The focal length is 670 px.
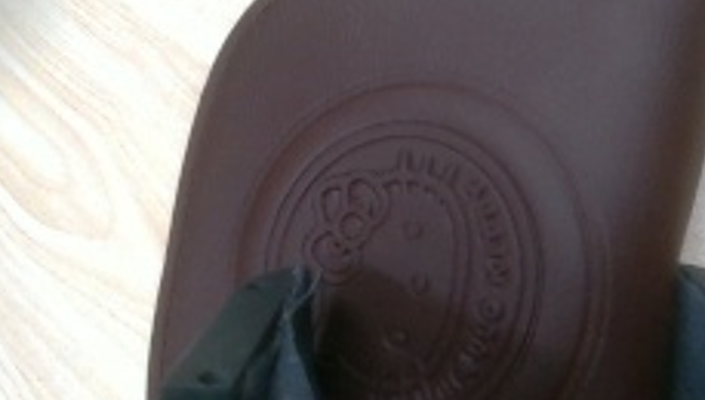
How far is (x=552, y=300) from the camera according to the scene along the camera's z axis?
91mm

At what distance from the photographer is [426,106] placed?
0.10 meters

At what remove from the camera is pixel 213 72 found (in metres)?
0.13

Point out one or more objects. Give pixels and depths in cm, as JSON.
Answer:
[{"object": "pouch", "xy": [454, 207], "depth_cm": 9.9}]

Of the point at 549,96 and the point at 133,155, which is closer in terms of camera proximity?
the point at 549,96

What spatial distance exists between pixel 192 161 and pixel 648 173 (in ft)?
0.26

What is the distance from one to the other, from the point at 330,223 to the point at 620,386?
5.1 centimetres

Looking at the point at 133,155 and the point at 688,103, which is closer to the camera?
the point at 688,103

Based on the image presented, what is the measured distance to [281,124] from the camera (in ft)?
0.39

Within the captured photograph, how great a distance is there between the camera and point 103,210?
177 millimetres

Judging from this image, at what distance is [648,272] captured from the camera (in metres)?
0.09

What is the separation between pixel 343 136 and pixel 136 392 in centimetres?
8.6

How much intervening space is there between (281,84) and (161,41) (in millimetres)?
74

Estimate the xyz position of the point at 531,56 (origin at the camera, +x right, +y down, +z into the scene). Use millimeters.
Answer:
(26, -21, 99)

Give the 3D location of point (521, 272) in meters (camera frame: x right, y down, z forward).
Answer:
(0.024, 0.010, 0.093)

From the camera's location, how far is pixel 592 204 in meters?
0.09

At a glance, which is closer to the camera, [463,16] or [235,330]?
[235,330]

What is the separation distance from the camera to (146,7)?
18.7cm
